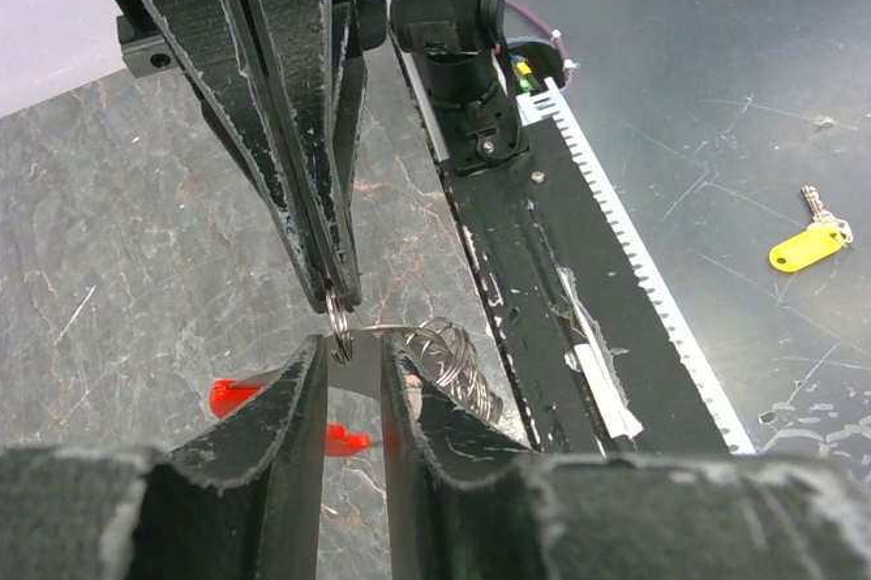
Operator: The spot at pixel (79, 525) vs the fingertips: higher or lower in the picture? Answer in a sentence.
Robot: In the picture, the spot at pixel (79, 525) appears lower than the fingertips.
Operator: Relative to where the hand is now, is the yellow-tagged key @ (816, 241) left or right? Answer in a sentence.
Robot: Pretty sure it's right.
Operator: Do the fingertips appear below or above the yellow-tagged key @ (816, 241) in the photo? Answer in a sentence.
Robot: The fingertips appear below the yellow-tagged key @ (816, 241) in the photo.
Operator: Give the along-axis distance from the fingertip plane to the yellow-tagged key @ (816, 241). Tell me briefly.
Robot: Approximately 18.9 centimetres.
